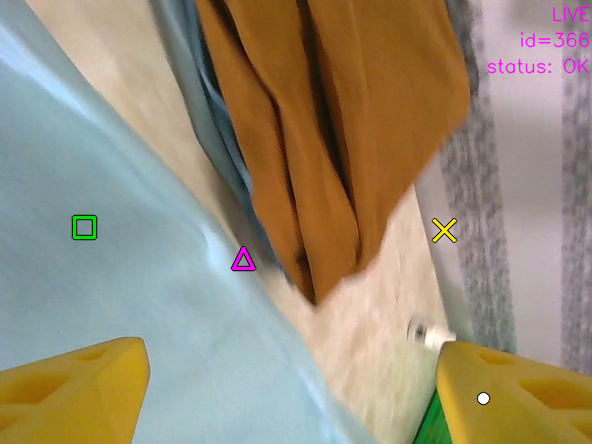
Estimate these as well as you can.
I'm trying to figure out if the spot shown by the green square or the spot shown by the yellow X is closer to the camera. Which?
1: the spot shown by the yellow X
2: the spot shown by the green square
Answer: 2
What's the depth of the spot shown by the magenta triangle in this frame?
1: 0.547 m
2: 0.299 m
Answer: 2
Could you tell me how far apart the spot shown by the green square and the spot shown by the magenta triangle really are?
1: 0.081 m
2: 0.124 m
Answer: 2
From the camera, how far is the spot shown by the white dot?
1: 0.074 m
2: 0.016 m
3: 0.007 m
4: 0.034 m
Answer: 1
